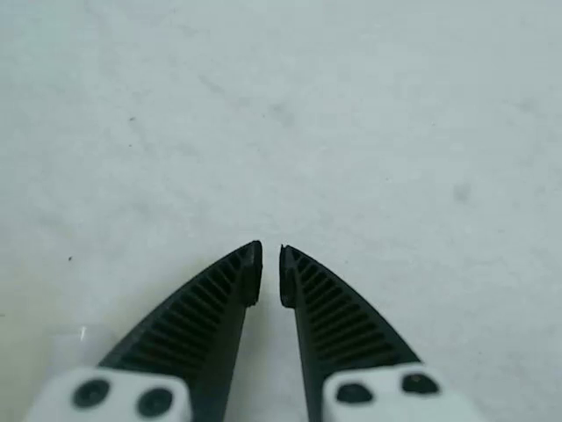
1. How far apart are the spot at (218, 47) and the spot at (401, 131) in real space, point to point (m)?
Estimated: 0.096m.
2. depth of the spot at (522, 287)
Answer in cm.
Somewhere near 16.7cm.
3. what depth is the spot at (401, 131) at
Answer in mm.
Estimated at 186mm.
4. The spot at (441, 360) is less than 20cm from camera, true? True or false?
True
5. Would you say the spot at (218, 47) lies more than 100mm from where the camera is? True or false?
True
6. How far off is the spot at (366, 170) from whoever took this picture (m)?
It's about 0.177m away.
